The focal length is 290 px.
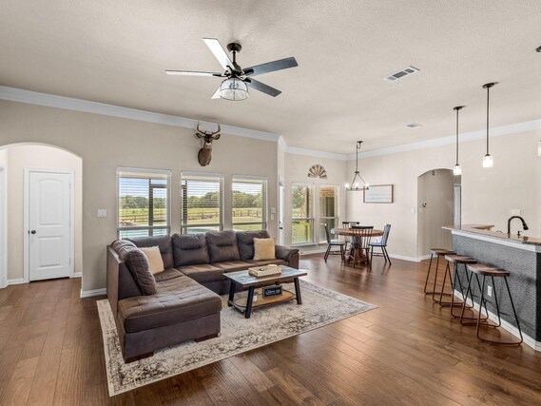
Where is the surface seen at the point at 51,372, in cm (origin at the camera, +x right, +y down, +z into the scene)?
(-187, 145, 238)

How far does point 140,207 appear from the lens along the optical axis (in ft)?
15.9

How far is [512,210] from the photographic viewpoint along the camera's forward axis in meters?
5.64

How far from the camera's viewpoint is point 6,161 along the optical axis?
468cm

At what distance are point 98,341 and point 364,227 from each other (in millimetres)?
5435

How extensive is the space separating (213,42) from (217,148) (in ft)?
11.4

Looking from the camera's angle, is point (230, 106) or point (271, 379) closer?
point (271, 379)

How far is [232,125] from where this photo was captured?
567cm

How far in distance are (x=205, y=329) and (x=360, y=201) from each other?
6724 millimetres

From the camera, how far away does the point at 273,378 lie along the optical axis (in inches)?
93.8

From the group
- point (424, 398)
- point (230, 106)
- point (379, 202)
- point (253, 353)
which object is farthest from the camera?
point (379, 202)

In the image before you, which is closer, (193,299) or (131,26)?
(131,26)

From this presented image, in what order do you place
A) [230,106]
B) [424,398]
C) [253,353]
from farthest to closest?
[230,106] → [253,353] → [424,398]

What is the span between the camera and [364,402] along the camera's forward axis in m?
2.13

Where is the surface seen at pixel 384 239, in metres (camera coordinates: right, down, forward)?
(2.73, 0.87, 7.02)

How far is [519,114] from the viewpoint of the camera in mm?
4993

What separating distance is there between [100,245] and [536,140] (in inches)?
307

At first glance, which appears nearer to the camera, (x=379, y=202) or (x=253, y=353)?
(x=253, y=353)

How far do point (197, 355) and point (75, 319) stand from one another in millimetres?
1876

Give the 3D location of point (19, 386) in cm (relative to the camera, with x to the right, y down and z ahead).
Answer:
(-199, 145, 218)

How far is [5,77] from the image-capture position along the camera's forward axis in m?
3.41

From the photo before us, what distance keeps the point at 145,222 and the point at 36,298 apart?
1.89 metres

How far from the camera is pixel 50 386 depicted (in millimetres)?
2193
